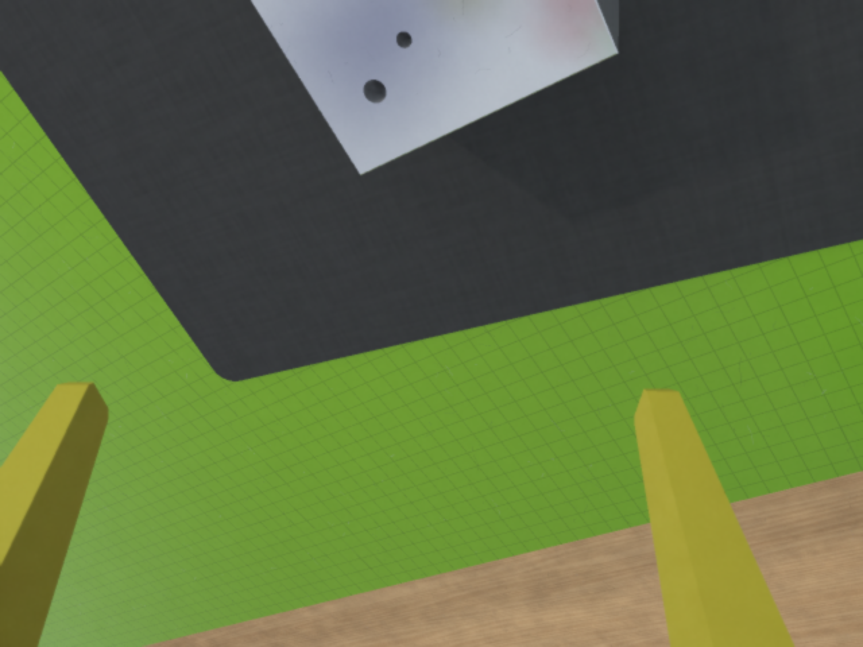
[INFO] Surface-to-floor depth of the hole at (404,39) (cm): 1
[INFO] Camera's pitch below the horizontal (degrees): 52
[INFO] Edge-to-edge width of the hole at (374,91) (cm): 1
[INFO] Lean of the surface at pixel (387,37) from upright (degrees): 90
